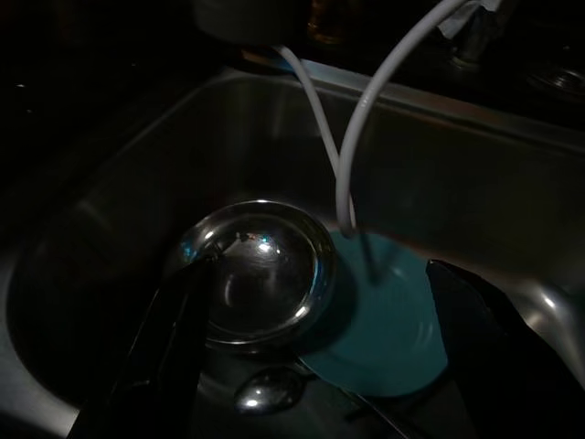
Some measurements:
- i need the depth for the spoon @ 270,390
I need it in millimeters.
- 374 mm.
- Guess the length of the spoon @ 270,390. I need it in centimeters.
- 7.4 cm.
